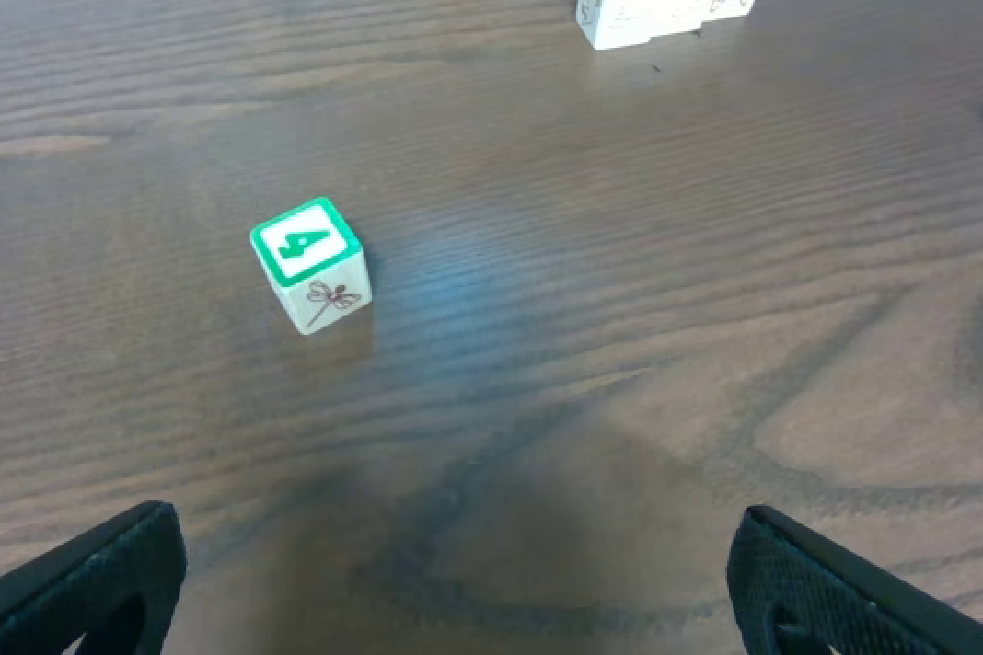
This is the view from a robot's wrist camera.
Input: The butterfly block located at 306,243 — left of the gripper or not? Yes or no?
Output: yes
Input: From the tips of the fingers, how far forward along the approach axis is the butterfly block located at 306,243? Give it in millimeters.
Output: 119 mm
